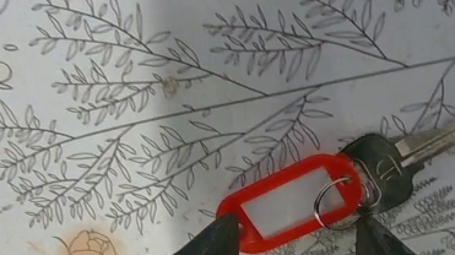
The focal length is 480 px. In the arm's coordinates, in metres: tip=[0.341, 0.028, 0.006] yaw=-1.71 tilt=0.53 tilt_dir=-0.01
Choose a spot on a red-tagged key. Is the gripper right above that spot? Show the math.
Red-tagged key: pixel (274, 207)
Where the gripper would land: (296, 225)
Gap right in the picture ~ -0.007 m
Gap up in the picture ~ 0.006 m
Picture right, in the arm's axes = (cos(yaw), sin(yaw)) = (cos(-1.71), sin(-1.71)) = (-0.139, -0.990)
Picture up, in the arm's axes = (-sin(yaw), cos(yaw)) = (0.990, -0.139)
Move = gap right * picture right + gap up * picture up = -0.007 * (-0.139, -0.990) + 0.006 * (0.990, -0.139) = (0.007, 0.006) m
Target = tip + move = (0.341, 0.028) + (0.007, 0.006) = (0.348, 0.034) m
Distance to move = sqrt(0.007**2 + 0.006**2) = 0.009 m
Lined up (within 0.02 m)? 0.009 < 0.02, so yes
